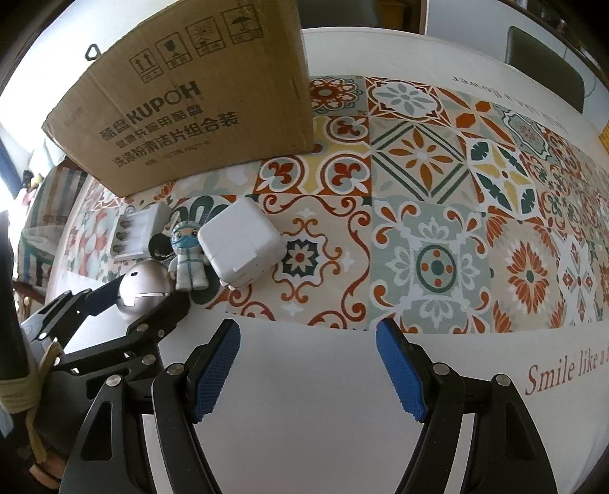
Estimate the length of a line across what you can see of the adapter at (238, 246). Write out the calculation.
True span ≈ 4.4 cm
Edge pixels: (212, 266), (271, 222)
Span in pixels = √((271 - 212)² + (266 - 222)²) = 74 px
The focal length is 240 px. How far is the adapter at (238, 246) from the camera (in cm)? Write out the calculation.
Distance = focal length × true span / span in pixels = 240 × 4.4 / 74 = 14.3 cm
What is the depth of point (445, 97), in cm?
19.6
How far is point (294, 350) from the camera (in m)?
0.136
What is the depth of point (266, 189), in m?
0.177
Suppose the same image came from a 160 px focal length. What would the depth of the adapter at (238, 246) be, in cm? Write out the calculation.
Distance = focal length × true span / span in pixels = 160 × 4.4 / 74 = 9.5 cm
